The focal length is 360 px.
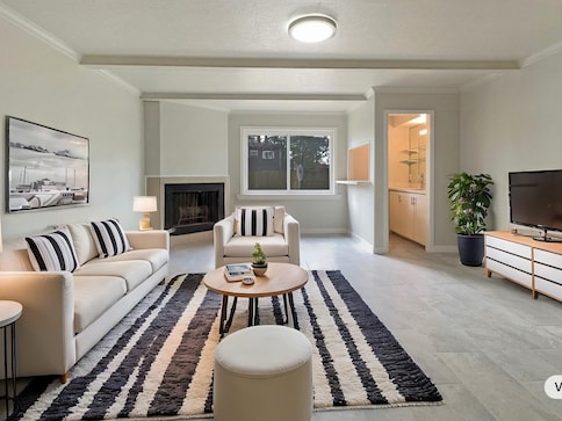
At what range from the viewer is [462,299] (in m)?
3.52

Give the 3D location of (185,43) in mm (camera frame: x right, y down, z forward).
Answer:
(-975, -1722, 3660)

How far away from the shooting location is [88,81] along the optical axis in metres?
4.30

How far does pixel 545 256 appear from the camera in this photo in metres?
3.28

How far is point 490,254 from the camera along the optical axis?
162 inches

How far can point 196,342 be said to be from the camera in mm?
2765

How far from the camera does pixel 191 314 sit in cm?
330

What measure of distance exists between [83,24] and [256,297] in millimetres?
2845

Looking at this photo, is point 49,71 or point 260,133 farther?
point 260,133

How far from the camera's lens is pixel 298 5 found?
2.79m

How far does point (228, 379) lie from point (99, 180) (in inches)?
146

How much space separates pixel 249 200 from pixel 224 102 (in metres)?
2.06

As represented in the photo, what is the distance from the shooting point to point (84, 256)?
3521mm

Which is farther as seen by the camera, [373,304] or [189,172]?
[189,172]

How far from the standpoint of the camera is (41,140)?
340 centimetres

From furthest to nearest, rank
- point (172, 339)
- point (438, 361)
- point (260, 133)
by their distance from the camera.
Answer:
point (260, 133) → point (172, 339) → point (438, 361)

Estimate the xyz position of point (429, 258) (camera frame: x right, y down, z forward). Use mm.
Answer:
(2222, 703, 5287)

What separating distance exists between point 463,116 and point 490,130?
2.41 feet

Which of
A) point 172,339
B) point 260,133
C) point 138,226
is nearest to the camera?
point 172,339

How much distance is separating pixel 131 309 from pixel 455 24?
3849mm

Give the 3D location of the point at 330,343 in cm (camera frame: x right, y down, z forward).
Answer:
(37, 96, 267)

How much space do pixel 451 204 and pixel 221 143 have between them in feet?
14.0

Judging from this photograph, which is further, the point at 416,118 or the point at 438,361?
the point at 416,118
